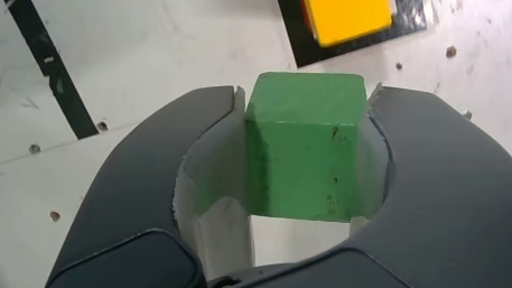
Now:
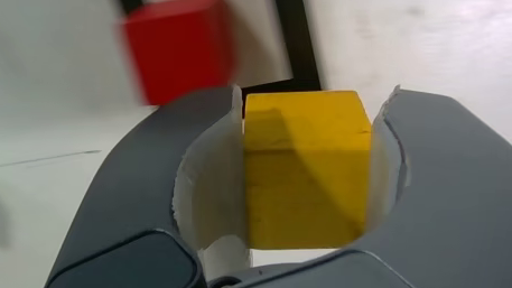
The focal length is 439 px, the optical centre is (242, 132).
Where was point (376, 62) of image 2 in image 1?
out of view
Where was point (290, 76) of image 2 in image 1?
[399, 11]
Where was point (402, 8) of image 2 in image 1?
out of view
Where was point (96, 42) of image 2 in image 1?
out of view
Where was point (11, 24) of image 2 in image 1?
out of view
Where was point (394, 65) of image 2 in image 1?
out of view
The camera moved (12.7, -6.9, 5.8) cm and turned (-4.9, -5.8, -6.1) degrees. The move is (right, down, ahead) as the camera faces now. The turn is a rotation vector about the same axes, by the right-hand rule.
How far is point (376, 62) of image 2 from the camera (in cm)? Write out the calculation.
In image 1: out of view, so can't triangulate
Depth by eye ≈ 22.0 cm
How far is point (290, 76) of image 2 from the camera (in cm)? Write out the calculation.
In image 1: (399, 11)
Lens distortion: small
Corrected for the turn = (399, 11) rotated by (4.9, 5.8, 6.1) degrees = (471, -16)
Shift in x = 471 - 290 = 181 px
Pixels from centre = 471 - 242 = 229 px
Depth = (focal length * move right - pixels from centre * move ahead) / shift = (439 * 12.7 - 229 * 5.8) / 181 = (5575.3 - 1328.2) / 181 = 4247.1 / 181 = 23.5 cm
